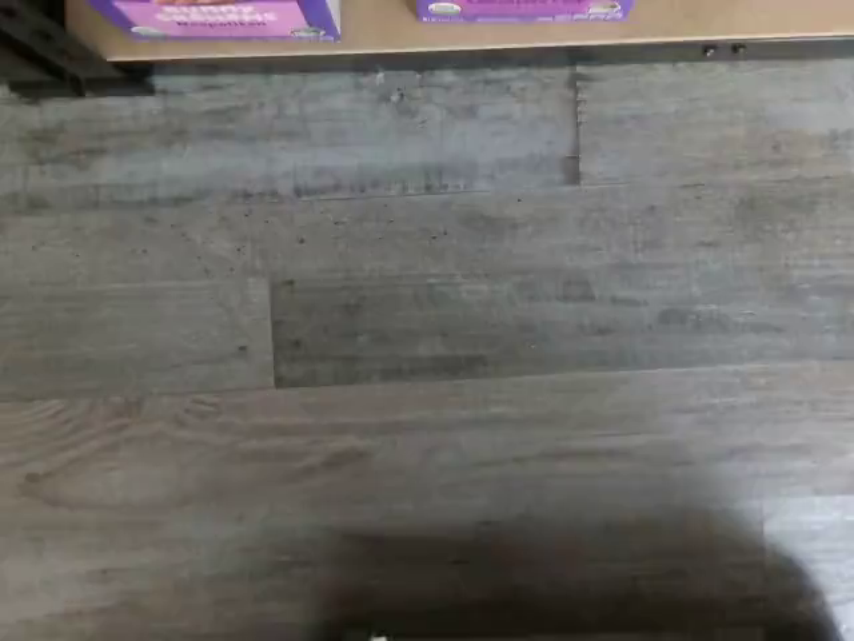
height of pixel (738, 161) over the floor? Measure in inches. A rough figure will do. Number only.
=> 0
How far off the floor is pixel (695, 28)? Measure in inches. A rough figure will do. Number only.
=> 3
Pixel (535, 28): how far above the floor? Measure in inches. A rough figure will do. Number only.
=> 3
